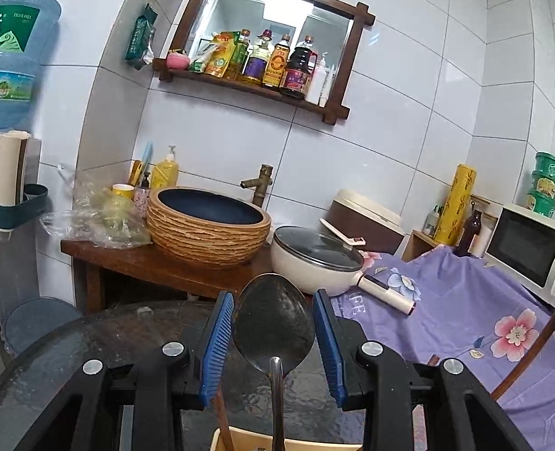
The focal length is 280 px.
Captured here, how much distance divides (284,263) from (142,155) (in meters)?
0.726

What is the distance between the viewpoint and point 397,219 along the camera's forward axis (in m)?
0.986

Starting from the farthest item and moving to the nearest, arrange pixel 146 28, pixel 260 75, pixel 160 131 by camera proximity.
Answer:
pixel 160 131
pixel 260 75
pixel 146 28

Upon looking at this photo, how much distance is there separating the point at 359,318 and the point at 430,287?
33.2 centimetres

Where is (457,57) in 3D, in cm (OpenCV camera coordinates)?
(90.9, -84.5, 97.6)

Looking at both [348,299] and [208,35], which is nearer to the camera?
[348,299]

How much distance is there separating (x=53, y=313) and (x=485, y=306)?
137.8 centimetres

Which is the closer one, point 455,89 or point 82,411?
point 82,411

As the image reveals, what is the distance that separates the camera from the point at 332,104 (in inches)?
38.31

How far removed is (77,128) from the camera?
1.896ft

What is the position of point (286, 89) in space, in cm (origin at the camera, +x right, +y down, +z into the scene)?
(3.4, -47.3, 87.9)

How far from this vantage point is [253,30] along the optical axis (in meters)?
0.902

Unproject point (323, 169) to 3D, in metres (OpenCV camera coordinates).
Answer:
(0.184, -0.225, 1.095)

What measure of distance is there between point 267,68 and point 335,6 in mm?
431

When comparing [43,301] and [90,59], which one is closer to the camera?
[90,59]

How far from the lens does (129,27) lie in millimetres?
578

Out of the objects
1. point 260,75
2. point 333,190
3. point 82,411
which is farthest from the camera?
point 333,190

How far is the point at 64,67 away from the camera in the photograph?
1.686ft

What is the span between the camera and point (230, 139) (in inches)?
40.32

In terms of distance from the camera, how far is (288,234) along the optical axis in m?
0.822

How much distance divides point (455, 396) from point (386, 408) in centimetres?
2.1

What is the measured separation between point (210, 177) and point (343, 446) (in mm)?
1010

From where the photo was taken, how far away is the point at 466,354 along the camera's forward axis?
0.589 metres
